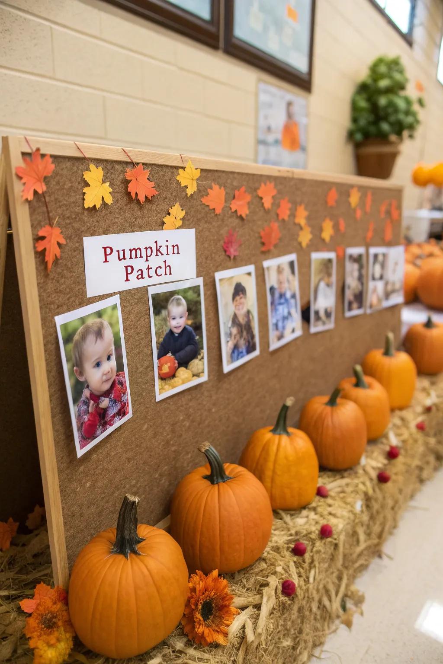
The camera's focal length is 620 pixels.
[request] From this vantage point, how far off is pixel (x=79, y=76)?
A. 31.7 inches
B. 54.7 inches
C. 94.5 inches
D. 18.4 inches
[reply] B
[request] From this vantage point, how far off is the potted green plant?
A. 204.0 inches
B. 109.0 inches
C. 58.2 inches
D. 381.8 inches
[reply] B
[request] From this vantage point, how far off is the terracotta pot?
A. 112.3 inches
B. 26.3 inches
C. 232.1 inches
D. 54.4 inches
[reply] A
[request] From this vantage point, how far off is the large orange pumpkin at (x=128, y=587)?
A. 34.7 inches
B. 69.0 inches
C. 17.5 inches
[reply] A
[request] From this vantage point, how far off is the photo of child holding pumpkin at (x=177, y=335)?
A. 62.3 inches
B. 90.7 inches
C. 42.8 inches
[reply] C
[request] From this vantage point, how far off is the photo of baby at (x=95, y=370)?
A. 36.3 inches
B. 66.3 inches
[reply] A
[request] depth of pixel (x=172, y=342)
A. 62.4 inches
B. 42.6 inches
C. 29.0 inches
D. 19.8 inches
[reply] B
